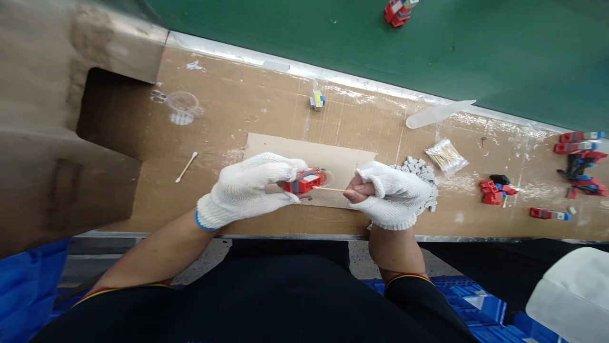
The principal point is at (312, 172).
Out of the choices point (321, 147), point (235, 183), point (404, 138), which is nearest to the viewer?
point (235, 183)

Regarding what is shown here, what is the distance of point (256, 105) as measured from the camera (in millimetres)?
256

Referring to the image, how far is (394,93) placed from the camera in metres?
0.307

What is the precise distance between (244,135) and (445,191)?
1.498 feet

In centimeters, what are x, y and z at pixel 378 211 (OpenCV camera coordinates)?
(6.9, 5.4, 15.6)

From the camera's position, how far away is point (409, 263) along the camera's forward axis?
0.257 meters

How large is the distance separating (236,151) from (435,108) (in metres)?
0.356

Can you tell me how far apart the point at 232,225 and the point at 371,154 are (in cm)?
31.3

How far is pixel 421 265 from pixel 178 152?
0.494m

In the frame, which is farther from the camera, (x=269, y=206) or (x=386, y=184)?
(x=269, y=206)

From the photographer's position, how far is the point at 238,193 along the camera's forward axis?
144mm

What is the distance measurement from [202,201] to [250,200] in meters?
0.071

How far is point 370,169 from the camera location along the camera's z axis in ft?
0.520

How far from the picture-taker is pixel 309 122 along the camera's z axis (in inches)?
10.85

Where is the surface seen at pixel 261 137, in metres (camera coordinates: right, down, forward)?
(-0.089, -0.080, 0.257)

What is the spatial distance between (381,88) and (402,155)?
18.5 centimetres

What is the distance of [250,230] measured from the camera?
270 mm

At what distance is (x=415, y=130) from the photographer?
0.319m

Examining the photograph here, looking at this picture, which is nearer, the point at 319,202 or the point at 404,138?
the point at 319,202

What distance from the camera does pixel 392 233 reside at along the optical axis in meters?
0.222

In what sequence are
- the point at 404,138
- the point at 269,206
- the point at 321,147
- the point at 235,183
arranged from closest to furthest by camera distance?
the point at 235,183, the point at 269,206, the point at 321,147, the point at 404,138

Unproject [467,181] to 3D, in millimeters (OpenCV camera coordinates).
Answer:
(376, 28, 362)
